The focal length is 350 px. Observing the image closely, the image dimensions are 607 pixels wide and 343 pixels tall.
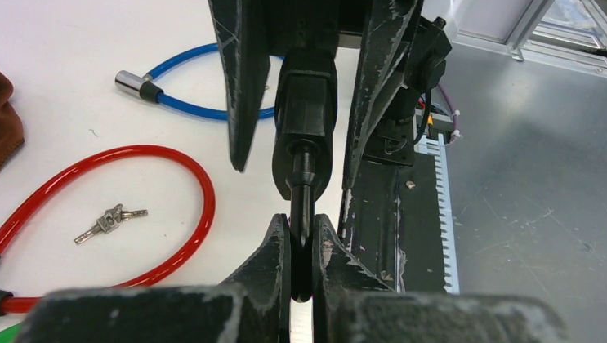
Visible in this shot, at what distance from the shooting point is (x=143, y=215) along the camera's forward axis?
36.5 centimetres

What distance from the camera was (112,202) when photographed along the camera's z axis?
0.371 meters

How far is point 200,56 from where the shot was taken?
542mm

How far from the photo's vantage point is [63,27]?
21.42 inches

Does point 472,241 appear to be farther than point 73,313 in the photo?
Yes

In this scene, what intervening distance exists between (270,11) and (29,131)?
0.384 m

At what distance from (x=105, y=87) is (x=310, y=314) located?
1.718ft

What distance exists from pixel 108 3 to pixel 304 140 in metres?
0.633

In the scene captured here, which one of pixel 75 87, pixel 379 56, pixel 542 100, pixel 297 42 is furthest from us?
pixel 542 100

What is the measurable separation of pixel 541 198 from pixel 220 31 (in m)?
0.469

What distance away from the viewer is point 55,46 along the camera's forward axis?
514 mm

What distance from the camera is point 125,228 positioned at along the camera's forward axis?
0.355 m

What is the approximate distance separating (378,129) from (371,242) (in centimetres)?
16.6

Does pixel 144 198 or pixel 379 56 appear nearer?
pixel 379 56

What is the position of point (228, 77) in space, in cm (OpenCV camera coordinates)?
(-3.3, -4.1, 15.6)

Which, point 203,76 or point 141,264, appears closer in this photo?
point 141,264

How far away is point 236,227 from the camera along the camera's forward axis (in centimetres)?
37.3

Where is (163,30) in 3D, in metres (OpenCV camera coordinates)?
(-0.225, -0.227, 0.573)

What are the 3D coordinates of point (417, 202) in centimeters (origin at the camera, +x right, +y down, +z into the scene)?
(13.7, 3.7, 42.2)

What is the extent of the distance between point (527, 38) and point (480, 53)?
11.0cm

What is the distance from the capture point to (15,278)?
1.024ft

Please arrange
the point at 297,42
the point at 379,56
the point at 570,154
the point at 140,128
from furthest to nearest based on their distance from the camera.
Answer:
the point at 570,154 > the point at 140,128 > the point at 297,42 > the point at 379,56

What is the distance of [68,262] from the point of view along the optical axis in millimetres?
327
